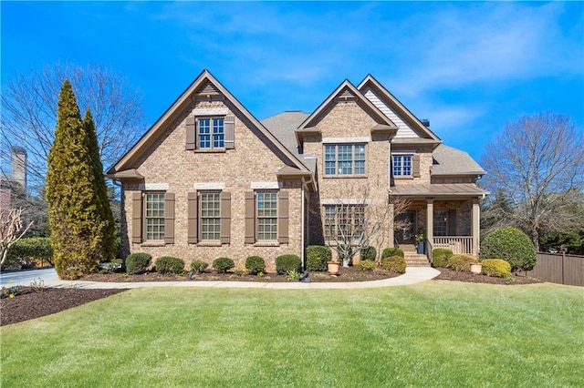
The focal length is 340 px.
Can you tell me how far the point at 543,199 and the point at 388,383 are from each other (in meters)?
28.7

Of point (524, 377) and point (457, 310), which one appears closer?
point (524, 377)

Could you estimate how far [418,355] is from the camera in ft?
17.8

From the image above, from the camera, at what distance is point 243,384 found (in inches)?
177

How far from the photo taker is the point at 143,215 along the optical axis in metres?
15.1

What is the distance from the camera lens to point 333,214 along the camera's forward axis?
17.7 m

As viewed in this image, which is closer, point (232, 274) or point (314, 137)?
point (232, 274)

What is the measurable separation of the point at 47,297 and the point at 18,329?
294cm

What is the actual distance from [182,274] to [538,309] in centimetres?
1189

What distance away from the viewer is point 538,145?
2678 centimetres

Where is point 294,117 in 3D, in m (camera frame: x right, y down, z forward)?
(0.16, -5.26, 23.41)

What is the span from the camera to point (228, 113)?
1501cm

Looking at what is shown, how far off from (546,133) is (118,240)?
107 feet

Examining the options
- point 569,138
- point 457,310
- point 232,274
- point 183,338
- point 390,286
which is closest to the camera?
point 183,338

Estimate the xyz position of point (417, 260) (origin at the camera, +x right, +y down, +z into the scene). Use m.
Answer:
(6.48, 3.46, 17.50)

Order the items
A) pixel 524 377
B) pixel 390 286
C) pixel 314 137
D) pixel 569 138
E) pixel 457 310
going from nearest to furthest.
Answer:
1. pixel 524 377
2. pixel 457 310
3. pixel 390 286
4. pixel 314 137
5. pixel 569 138

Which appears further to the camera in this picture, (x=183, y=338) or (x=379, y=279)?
(x=379, y=279)

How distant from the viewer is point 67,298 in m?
9.38

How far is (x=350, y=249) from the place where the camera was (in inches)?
638

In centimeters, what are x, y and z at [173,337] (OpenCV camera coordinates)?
(-218, 265, 624)

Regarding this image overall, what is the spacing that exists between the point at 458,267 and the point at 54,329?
14662mm

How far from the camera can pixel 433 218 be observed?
20594mm

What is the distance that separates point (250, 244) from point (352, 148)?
7.64m
